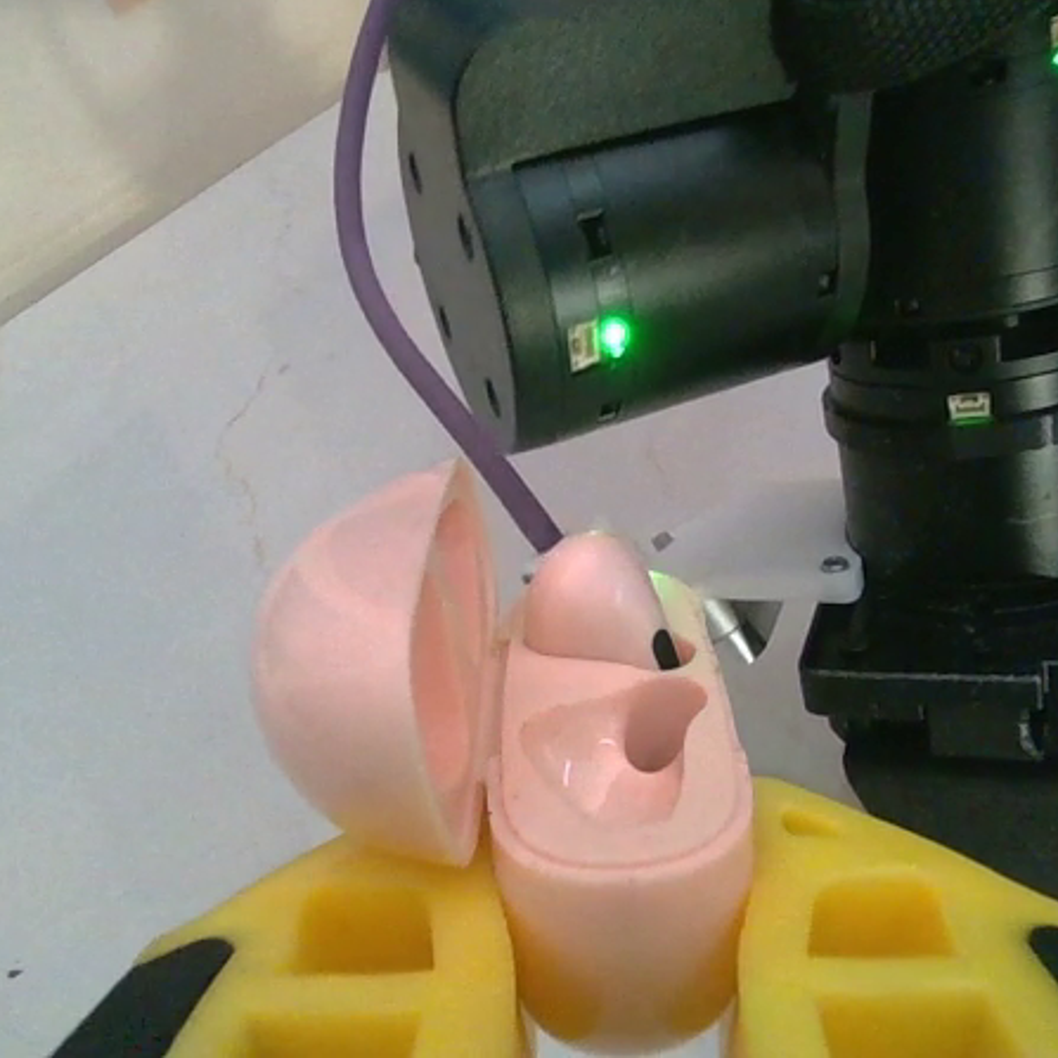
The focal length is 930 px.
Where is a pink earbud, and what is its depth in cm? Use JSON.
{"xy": [592, 597], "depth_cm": 8.4}
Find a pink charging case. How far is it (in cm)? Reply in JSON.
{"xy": [408, 708], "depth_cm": 6.0}
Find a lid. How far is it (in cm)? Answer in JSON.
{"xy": [375, 626], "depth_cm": 6.3}
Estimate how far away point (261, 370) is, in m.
0.480
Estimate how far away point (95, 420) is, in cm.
47.1
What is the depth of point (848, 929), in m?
0.068
